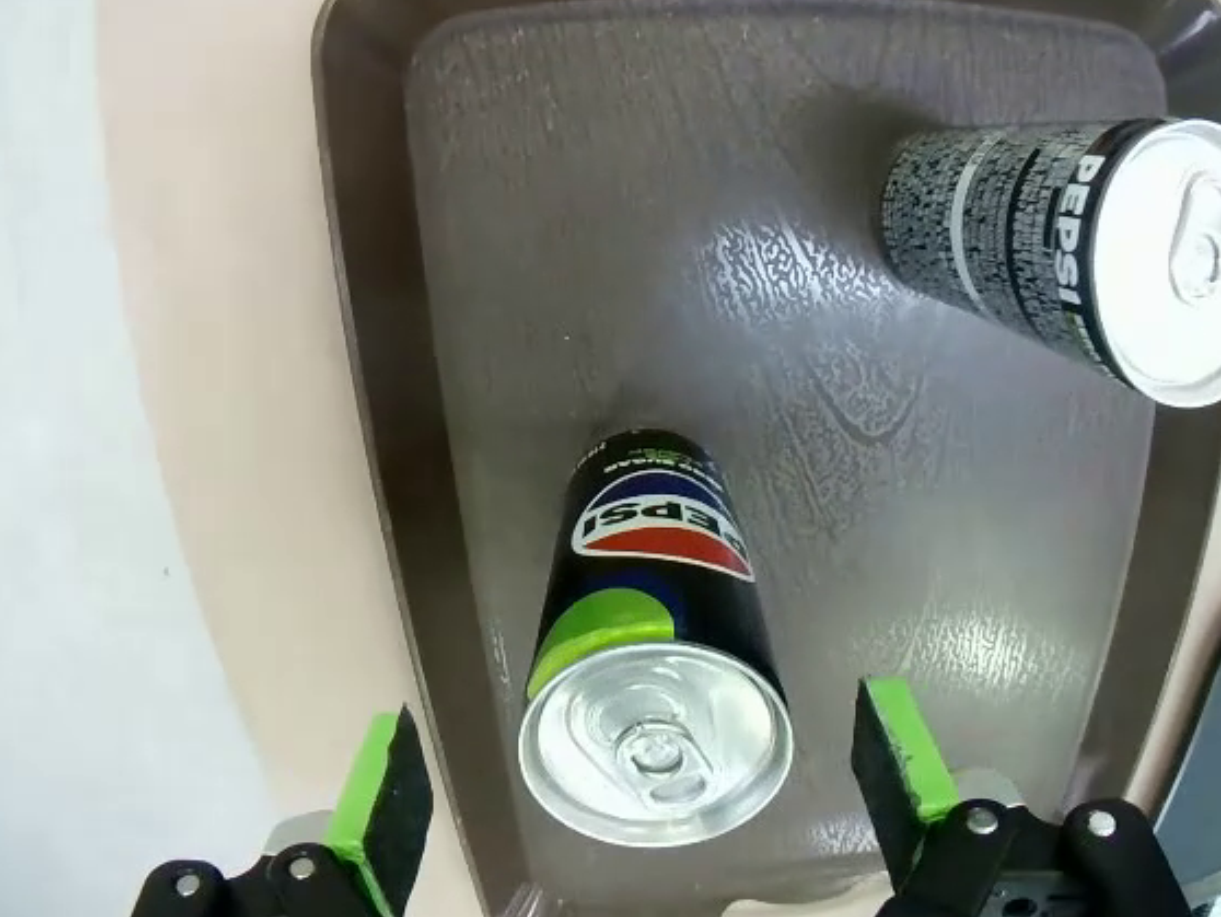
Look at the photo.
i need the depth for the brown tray I'd say 249 mm.
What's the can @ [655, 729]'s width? Roughly 47 mm.
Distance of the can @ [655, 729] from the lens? 142 mm, roughly.
